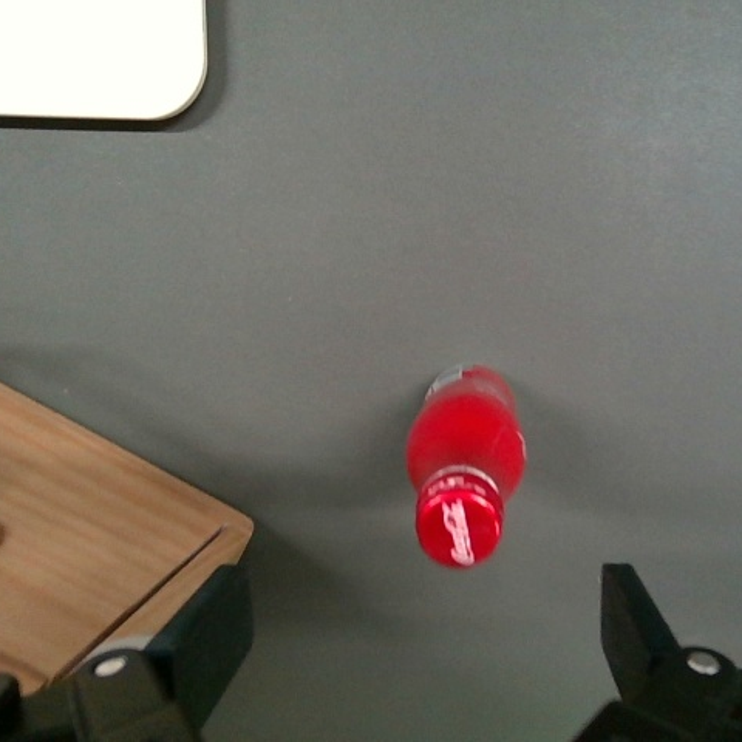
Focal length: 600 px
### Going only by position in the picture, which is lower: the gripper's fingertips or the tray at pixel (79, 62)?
The gripper's fingertips

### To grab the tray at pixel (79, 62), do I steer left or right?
Left

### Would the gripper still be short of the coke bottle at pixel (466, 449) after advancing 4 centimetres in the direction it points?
Yes

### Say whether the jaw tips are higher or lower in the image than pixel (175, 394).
Lower

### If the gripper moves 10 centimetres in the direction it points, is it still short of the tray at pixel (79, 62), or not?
Yes

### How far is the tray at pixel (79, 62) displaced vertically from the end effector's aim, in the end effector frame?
Up: 20.5 centimetres

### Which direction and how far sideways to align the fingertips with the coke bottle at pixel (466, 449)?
Right: 1.3 centimetres

